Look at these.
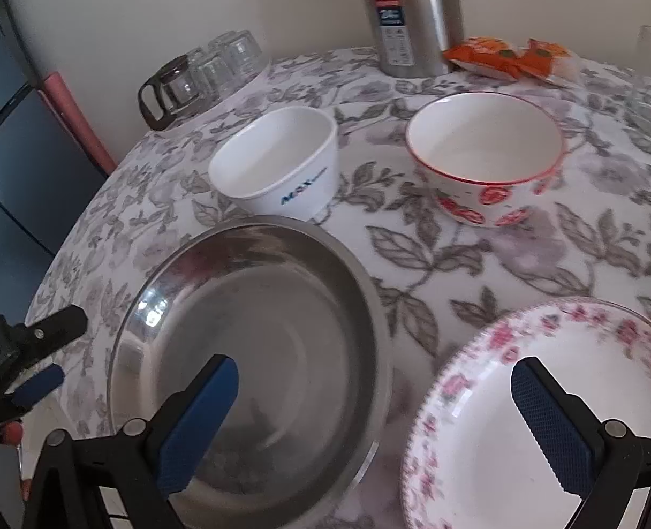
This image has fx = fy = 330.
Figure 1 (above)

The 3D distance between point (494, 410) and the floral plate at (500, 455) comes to three centimetres.
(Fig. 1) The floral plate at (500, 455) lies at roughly fourteen centimetres from the camera.
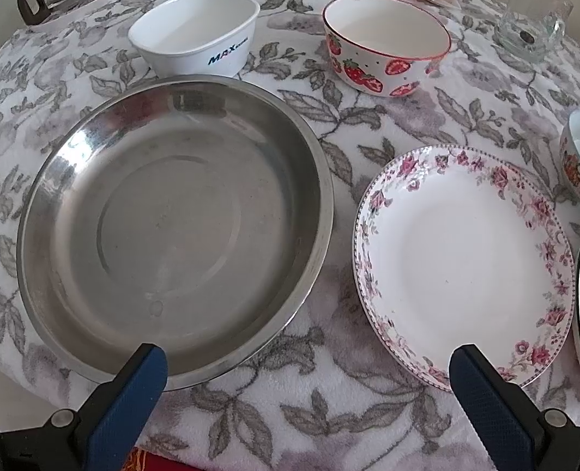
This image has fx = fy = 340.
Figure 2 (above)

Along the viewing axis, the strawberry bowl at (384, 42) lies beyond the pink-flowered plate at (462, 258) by nine centimetres.
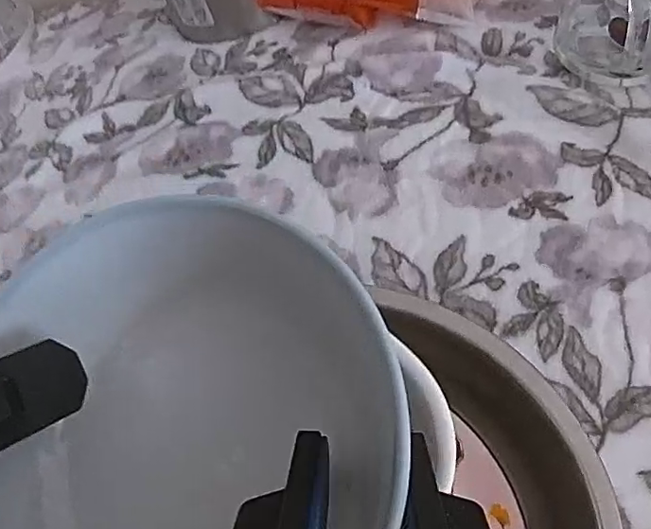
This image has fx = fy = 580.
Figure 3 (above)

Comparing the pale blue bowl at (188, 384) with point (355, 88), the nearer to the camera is the pale blue bowl at (188, 384).
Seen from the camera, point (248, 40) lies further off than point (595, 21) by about fifteen centimetres.
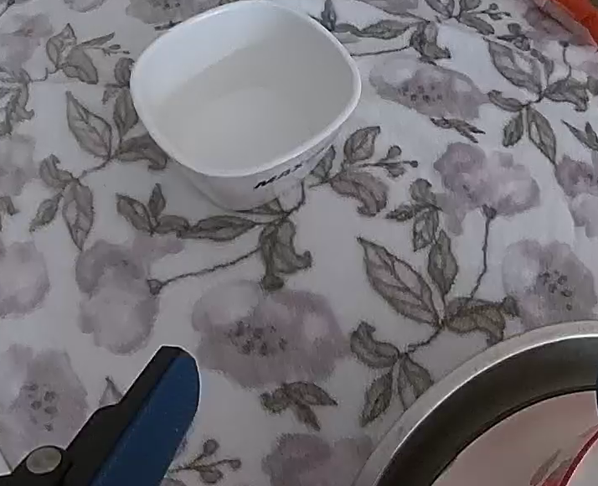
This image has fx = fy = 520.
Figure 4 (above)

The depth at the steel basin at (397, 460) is seventeen centimetres.
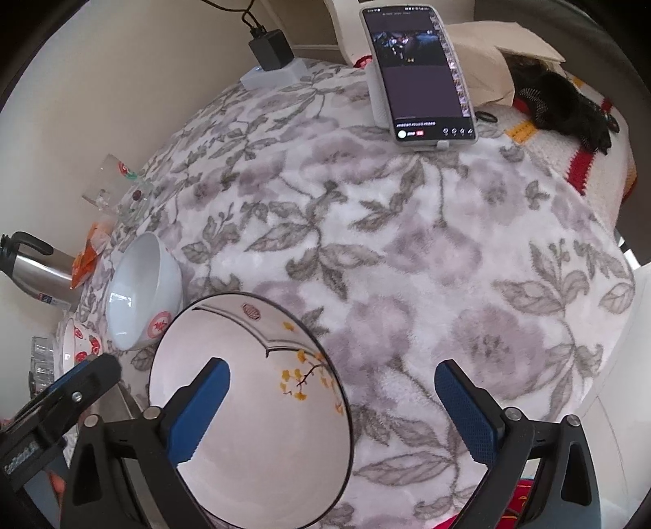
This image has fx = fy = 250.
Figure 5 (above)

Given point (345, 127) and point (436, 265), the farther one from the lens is point (345, 127).
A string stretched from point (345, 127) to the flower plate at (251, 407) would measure twenty-six centimetres.
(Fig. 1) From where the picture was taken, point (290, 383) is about twenty-one centimetres away.
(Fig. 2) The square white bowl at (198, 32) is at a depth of thirty centimetres.
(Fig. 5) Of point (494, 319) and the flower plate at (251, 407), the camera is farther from the flower plate at (251, 407).
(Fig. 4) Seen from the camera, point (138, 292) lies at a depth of twenty-seven centimetres.
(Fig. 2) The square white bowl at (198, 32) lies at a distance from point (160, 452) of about thirty-eight centimetres.
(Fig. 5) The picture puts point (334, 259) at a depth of eighteen centimetres.
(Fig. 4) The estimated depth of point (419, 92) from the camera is thirty-three centimetres.
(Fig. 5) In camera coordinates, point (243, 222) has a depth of twenty-one centimetres.
